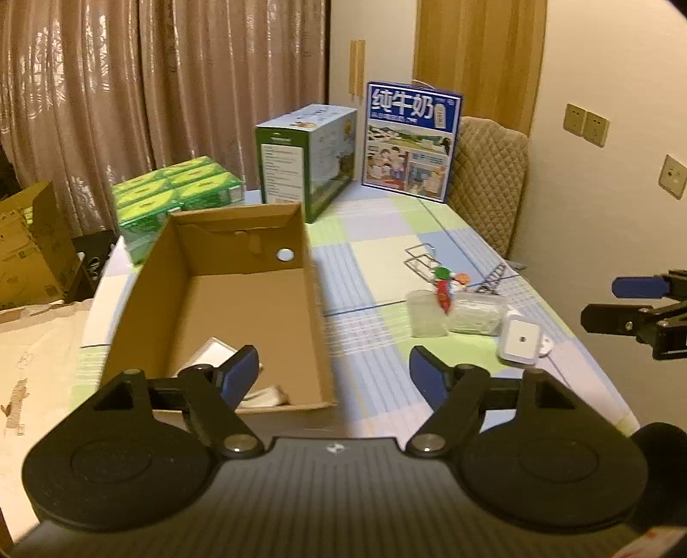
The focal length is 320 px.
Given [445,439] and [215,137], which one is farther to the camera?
[215,137]

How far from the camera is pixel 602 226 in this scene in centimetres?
70.8

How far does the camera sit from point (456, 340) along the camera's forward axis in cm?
44.0

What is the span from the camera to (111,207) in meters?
1.406

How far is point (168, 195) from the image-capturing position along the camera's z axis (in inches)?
22.22

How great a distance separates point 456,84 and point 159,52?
1.224 metres

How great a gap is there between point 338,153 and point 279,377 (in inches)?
20.65

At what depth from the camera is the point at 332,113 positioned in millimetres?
673

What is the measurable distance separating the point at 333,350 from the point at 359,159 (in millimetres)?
621

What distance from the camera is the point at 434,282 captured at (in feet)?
1.716

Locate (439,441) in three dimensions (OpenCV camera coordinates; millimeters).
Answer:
(22, 36, 59)

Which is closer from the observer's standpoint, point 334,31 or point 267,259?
point 267,259

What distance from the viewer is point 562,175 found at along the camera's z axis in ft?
2.693

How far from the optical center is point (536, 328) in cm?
38.5

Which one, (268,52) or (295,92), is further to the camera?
(295,92)

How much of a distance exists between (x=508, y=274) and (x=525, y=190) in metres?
0.646

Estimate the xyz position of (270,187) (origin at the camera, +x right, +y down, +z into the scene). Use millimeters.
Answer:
(-137, -182, 655)
